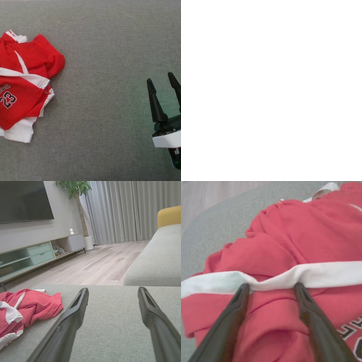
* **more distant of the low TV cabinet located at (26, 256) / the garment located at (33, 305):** The low TV cabinet.
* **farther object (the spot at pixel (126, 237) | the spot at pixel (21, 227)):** The spot at pixel (126, 237).
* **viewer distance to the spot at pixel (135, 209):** 3.21 metres.
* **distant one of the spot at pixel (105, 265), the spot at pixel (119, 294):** The spot at pixel (105, 265).
